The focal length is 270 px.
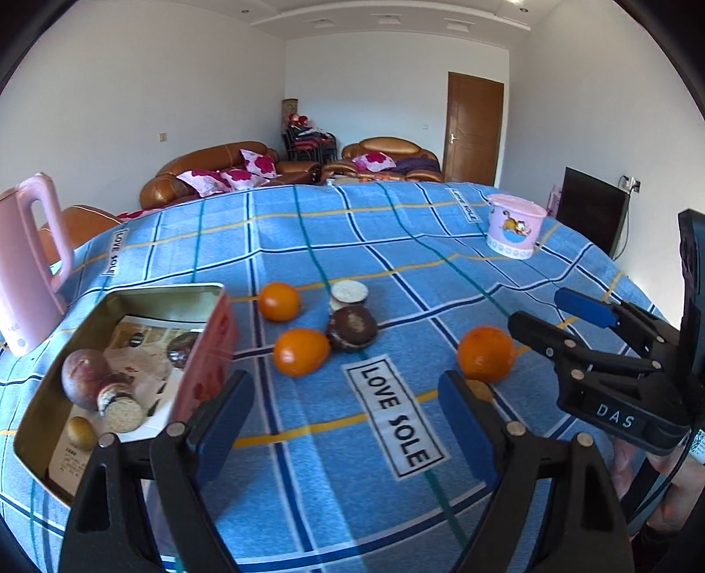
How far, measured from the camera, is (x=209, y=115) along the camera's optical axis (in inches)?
88.76

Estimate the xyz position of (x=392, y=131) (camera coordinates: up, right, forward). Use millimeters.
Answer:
(2584, 731, 3457)

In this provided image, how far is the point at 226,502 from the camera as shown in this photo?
0.11 m

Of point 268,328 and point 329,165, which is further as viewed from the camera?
point 329,165

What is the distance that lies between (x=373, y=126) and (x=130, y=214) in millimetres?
3618

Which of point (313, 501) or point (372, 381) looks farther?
point (372, 381)

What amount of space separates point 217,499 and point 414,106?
14.572ft

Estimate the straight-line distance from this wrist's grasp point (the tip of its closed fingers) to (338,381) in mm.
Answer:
61

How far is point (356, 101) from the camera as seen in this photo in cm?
330.0

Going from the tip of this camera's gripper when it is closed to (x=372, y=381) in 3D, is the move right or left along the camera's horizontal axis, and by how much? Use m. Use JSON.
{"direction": "right", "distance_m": 0.020}

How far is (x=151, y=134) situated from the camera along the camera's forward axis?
5.484 feet

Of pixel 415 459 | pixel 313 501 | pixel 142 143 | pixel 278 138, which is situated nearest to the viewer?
pixel 313 501

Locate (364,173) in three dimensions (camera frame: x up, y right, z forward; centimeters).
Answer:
(153.3, 23.9, 295.7)

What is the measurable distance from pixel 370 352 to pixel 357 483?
0.347 ft

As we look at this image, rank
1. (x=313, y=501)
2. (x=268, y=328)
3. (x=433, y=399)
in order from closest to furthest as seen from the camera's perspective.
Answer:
(x=313, y=501)
(x=433, y=399)
(x=268, y=328)

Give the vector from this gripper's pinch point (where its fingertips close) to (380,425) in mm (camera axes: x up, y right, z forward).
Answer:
(-43, 23, 26)

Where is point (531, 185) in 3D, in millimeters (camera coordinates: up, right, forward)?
(1483, 2398, 2607)

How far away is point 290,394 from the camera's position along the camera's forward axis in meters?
0.17

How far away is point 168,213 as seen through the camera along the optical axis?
0.36 metres

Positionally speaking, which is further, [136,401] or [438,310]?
[438,310]

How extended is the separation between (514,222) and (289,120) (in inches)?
162.19

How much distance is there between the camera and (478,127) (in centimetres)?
310.2

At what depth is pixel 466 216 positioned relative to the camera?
17.45 inches

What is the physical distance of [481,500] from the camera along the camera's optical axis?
10.9cm

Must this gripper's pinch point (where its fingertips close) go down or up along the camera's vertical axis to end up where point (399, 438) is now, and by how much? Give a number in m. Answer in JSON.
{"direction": "down", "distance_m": 0.050}

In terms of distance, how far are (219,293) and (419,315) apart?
179 mm

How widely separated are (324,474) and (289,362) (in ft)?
0.26
